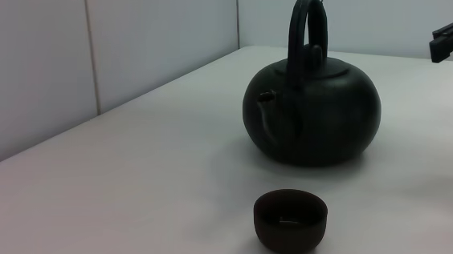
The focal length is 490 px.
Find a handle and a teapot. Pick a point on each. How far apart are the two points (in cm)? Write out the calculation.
Handle: at (309, 5), depth: about 44.7 cm
Teapot: at (311, 106), depth: about 42.3 cm
Gap across the image: about 9.1 cm
Depth gap = 44.7 - 42.3 = 2.4 cm
Total distance = sqrt(gap across the image^2 + depth gap^2) = sqrt(9.1^2 + 2.4^2) = 9.4 cm
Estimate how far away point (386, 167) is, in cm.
45.4
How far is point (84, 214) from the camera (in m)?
0.394
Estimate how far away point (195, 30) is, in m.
0.807
